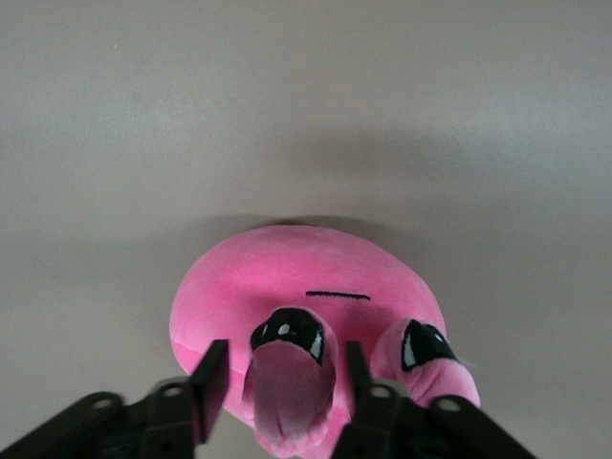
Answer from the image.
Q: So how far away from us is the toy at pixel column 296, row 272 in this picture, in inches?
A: 8.0 in
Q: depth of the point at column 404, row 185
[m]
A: 0.299 m
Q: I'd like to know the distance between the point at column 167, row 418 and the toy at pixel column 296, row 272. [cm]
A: 11.1 cm
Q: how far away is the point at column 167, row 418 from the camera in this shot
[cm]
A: 10.0 cm
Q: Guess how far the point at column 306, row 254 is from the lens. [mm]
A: 211 mm
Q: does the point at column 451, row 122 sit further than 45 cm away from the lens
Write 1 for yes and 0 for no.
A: 0
